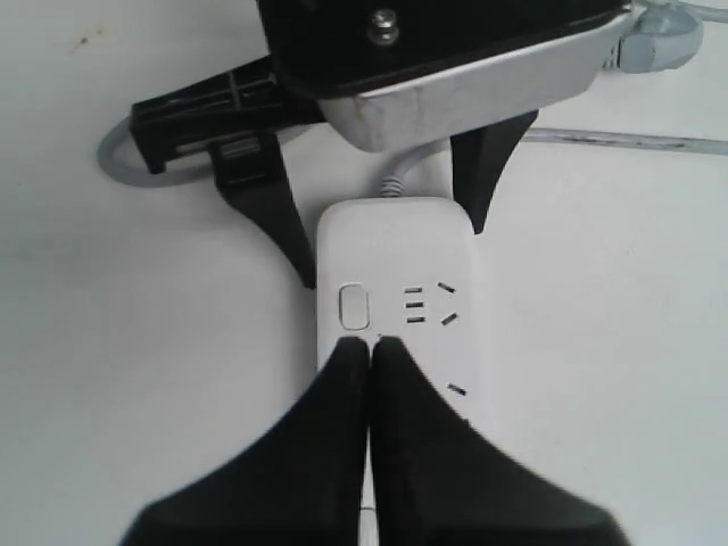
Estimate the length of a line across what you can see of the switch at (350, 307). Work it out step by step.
Actual span ≈ 1.2 cm
Edge pixels: (339, 307), (367, 307)
Span in pixels = 367 - 339 = 28 px
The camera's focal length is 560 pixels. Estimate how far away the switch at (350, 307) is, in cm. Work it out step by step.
Distance from the camera = focal length * actual span / span in pixels = 560 * 1.2 / 28 = 24.0 cm
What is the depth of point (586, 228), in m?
0.277
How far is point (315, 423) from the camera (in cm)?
8.0
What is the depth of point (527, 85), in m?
0.132
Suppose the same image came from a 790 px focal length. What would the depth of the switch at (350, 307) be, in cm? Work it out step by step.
Distance from the camera = focal length * actual span / span in pixels = 790 * 1.2 / 28 = 33.9 cm
